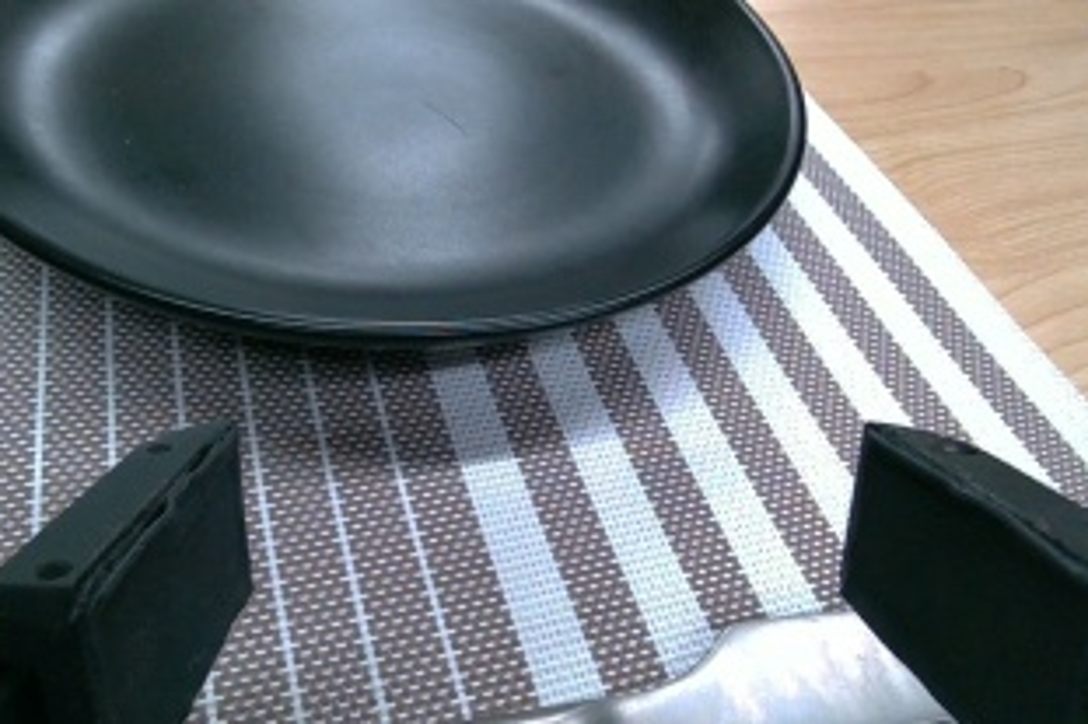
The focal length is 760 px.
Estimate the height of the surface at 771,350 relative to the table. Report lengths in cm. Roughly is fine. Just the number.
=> 0
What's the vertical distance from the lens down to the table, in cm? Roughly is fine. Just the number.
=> 13
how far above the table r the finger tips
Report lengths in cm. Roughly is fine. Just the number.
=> 3
